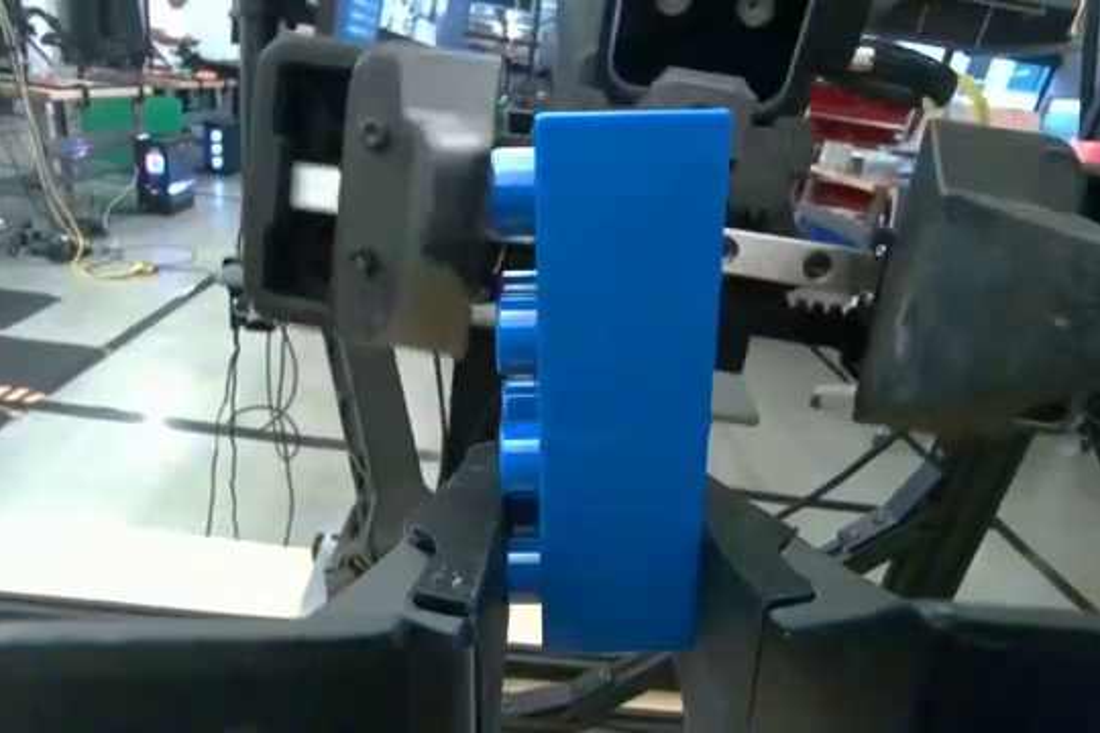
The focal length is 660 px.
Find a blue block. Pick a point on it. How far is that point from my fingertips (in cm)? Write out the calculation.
Where the fingertips would meet: pixel (583, 488), depth ≈ 11.0 cm
Blue block: pixel (632, 165), depth ≈ 6.9 cm
Ahead = object depth - fingertip depth = 6.9 - 11.0 = -4.1 cm
Right of the fingertips ≈ 0.1 cm
Down from the fingertips ≈ -4.1 cm
Distance = √(ahead² + right² + down²) = √((-4.1)² + 0.1² + (-4.1)²) = 5.8 cm
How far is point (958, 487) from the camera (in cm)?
39.5
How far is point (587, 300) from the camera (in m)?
0.074
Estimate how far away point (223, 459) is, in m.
2.166
